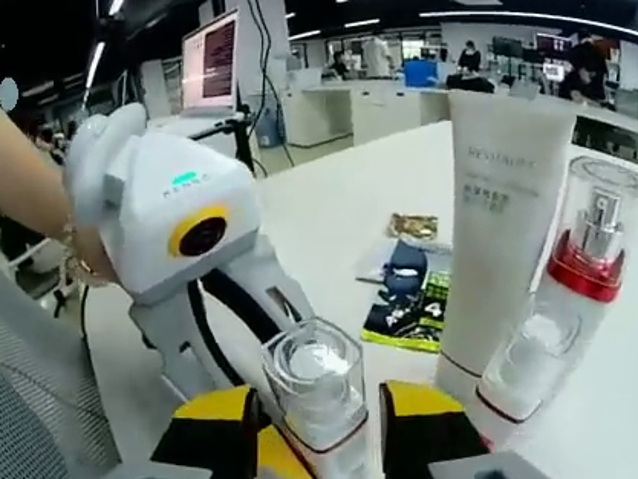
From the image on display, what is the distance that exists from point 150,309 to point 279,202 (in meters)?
0.41

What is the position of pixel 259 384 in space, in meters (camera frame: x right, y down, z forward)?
(-0.045, 0.110, 0.225)

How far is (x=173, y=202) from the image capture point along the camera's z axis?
10.7 centimetres

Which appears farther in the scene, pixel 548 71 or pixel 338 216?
pixel 548 71

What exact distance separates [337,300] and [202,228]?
8.01 inches

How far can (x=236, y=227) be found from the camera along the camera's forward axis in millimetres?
138

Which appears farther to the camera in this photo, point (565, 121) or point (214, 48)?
point (214, 48)

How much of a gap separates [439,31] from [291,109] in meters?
3.32

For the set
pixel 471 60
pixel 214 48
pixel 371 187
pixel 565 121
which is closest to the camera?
pixel 565 121

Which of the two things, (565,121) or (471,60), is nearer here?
(565,121)

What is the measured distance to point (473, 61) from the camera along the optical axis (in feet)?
13.42

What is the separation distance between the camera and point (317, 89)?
3.15 m

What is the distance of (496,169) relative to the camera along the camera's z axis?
4.93 inches

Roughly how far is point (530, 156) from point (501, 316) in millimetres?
82

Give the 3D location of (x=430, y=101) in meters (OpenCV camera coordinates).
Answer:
(0.921, -1.143, 2.397)

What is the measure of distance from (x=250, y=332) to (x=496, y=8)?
20.297ft

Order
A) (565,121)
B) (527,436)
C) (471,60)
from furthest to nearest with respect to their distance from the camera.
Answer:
(471,60), (527,436), (565,121)

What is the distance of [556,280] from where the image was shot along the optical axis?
0.364ft

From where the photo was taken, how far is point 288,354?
0.10 meters

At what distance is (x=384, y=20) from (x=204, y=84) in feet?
17.68

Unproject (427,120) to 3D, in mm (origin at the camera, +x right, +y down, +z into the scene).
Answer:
(895, -990, 2445)

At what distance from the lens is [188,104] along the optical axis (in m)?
0.79

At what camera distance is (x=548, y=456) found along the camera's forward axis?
0.13 m
